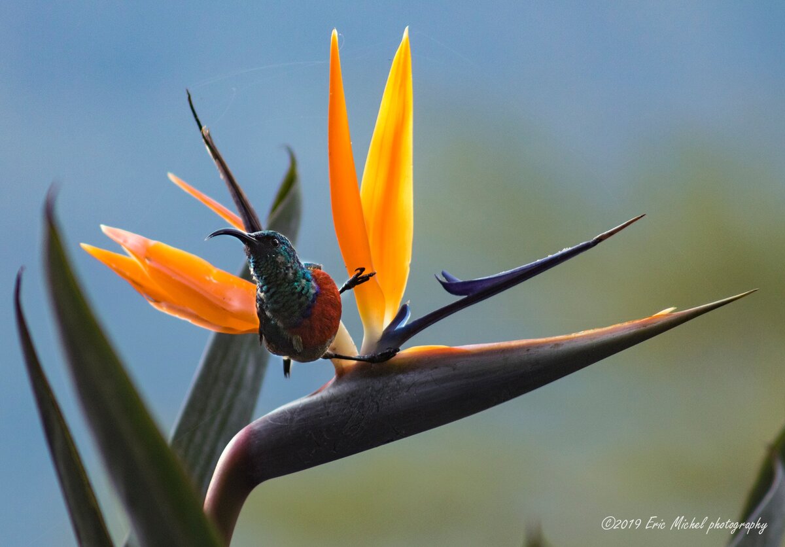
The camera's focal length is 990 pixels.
- the blue petal at (482, 290) z distance from camera: 12.9 in
- the orange petal at (350, 203) or the green leaf at (230, 369) farther away: the green leaf
- length estimate for the orange petal at (350, 203): 4.1 in
- true distance the orange petal at (350, 203) to the blue petal at (482, 290): 2.0 in
- length (the blue petal at (482, 290)): 3.9 in
